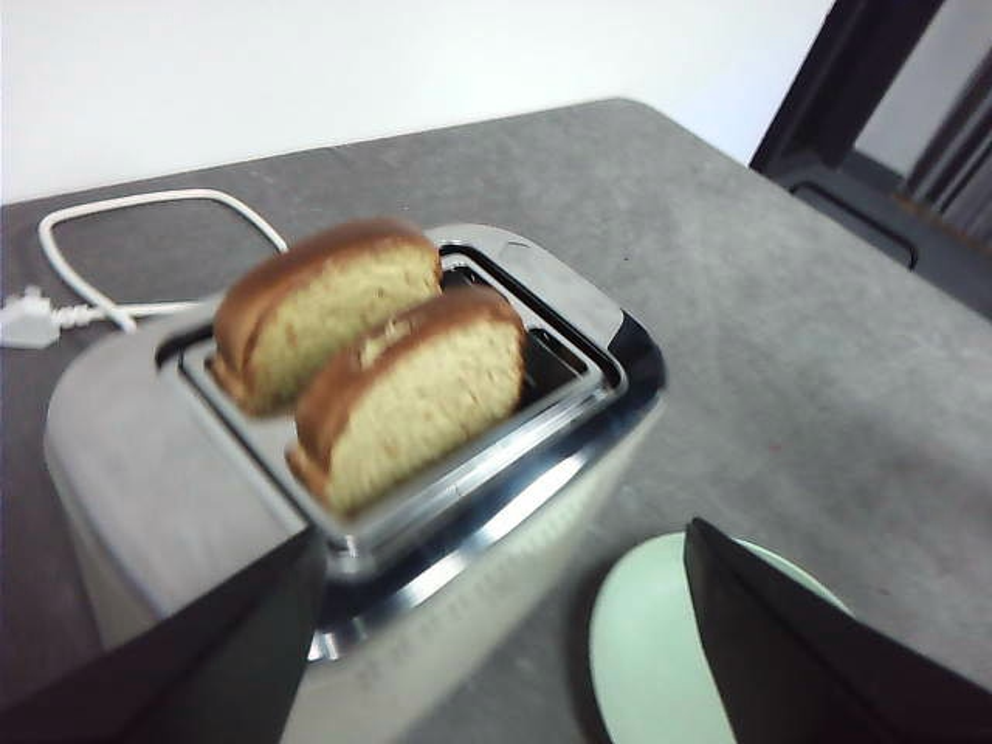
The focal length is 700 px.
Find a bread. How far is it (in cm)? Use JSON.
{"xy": [304, 303], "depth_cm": 26.3}
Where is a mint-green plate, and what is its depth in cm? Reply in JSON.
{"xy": [653, 681], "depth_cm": 42.2}
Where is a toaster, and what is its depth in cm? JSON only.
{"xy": [177, 487], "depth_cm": 23.0}
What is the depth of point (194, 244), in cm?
59.3
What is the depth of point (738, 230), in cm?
88.2
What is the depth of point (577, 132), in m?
0.97
